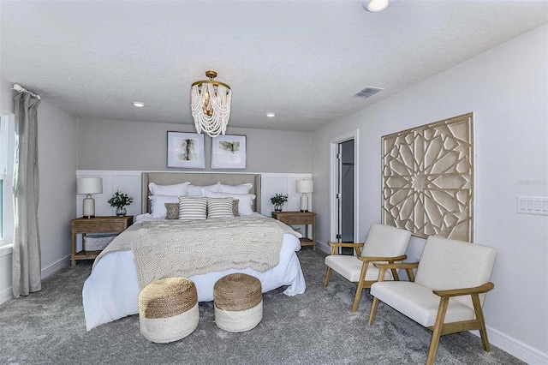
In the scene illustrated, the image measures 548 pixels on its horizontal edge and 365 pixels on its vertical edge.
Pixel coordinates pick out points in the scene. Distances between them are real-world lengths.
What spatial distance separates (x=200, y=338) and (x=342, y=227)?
12.5 ft

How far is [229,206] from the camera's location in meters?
4.36

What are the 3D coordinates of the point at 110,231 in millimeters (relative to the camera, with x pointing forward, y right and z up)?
(4281, -2574, -773)

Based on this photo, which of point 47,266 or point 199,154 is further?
point 199,154

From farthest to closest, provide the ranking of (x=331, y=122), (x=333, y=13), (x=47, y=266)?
1. (x=331, y=122)
2. (x=47, y=266)
3. (x=333, y=13)

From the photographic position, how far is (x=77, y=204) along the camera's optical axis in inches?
187

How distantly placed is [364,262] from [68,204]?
4.59 metres

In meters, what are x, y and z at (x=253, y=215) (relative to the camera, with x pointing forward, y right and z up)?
(4.59, -0.35, -0.55)

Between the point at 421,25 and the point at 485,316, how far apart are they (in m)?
2.40

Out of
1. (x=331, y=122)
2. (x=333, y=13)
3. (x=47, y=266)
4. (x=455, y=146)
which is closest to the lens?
(x=333, y=13)

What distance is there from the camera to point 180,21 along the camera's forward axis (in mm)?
1874

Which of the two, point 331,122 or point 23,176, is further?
point 331,122

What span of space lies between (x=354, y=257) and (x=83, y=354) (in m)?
2.75

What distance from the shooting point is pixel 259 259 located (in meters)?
2.94

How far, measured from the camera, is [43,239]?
12.2ft

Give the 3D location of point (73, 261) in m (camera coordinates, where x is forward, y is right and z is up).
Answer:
(4.23, -3.11, -1.23)

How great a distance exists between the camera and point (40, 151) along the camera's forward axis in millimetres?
3654

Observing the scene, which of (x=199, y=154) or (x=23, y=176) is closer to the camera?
(x=23, y=176)

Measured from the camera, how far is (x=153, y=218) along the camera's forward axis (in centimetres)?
424

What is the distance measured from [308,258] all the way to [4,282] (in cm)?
393

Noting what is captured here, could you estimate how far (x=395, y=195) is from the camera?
337 cm

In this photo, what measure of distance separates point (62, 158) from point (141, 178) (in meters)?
1.19

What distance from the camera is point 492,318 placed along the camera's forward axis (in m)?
2.25
